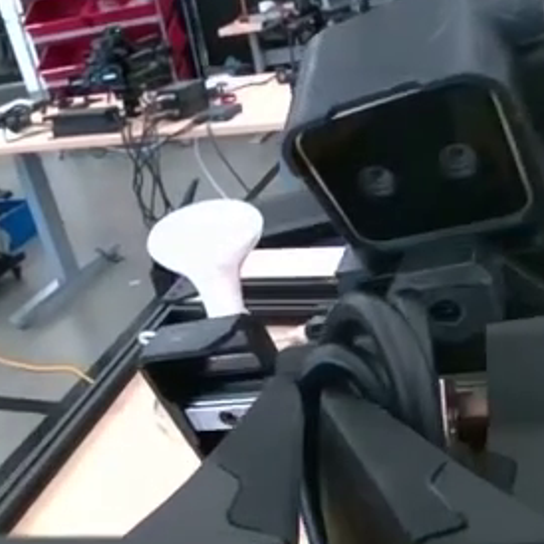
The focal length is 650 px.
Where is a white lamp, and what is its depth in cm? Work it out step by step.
Position in the image: (201, 239)
Opposite edges: (147, 242), (242, 262)
Size in pixels = √((242 − 147)² + (262 − 242)²) = 97 px
True size ≈ 7.8 cm
Depth = focal length × true size / size in pixels = 650 × 7.8 / 97 = 52.3 cm
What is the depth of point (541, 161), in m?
0.14
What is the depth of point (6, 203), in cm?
335.9
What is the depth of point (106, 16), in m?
4.53
